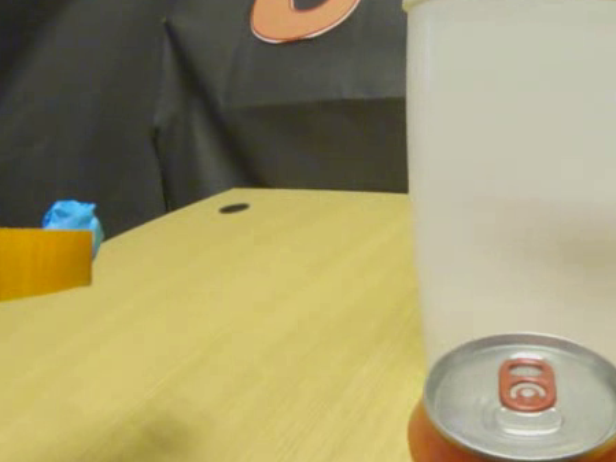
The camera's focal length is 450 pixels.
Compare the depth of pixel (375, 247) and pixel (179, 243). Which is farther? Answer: pixel (179, 243)
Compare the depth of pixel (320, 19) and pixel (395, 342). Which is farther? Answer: pixel (320, 19)
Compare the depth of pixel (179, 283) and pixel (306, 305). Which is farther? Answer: pixel (179, 283)
